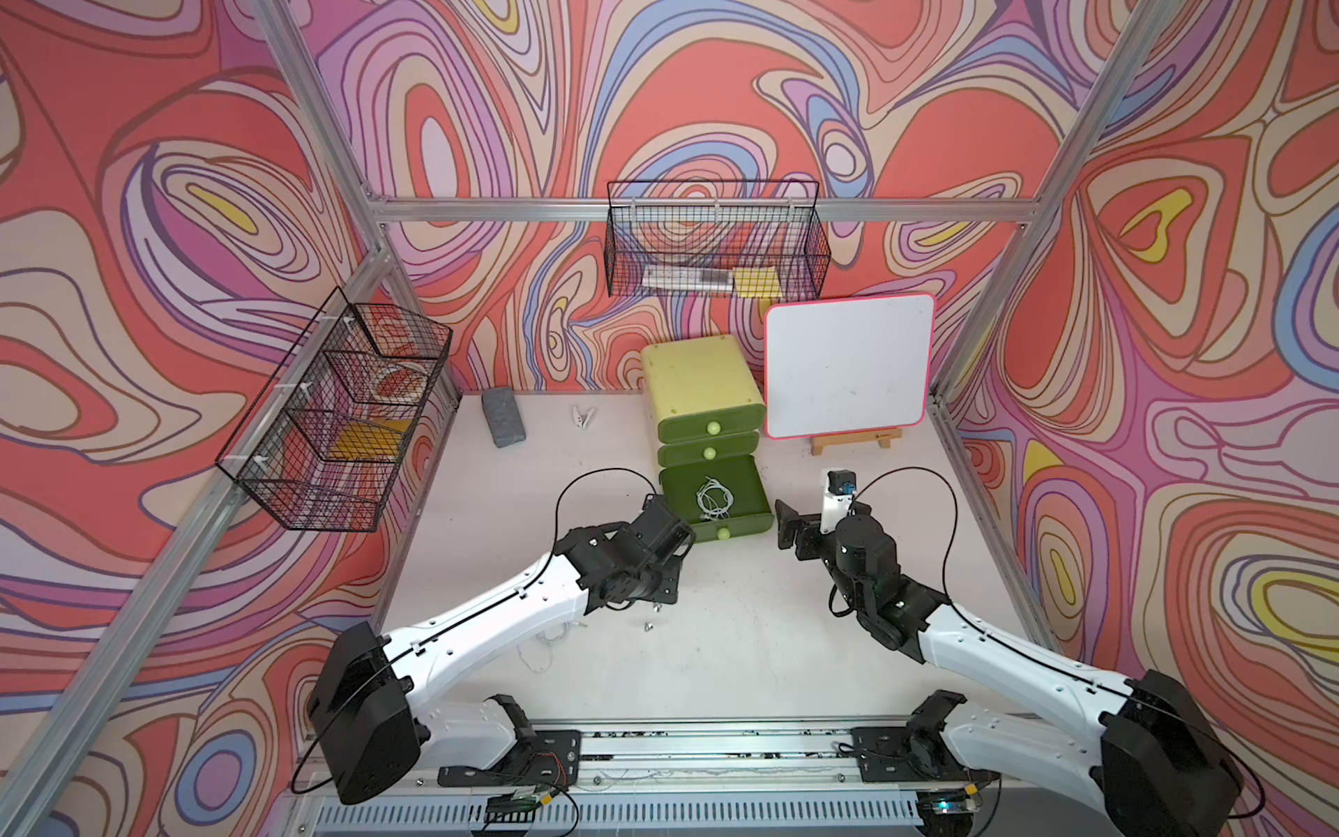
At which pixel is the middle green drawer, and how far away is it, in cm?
(691, 453), 96.2 cm
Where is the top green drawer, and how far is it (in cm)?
(722, 421), 90.6 cm
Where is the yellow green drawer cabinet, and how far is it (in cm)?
(708, 378), 94.3 cm
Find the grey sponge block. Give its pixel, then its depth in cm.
(506, 426), 113.3 cm
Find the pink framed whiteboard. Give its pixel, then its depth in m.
(843, 365), 1.031 m
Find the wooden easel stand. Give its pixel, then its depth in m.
(883, 437), 1.078 m
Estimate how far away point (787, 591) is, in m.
0.919
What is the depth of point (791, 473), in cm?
108.1
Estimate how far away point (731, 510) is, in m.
1.008
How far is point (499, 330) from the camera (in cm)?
113.0
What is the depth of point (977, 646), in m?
0.535
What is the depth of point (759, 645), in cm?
86.0
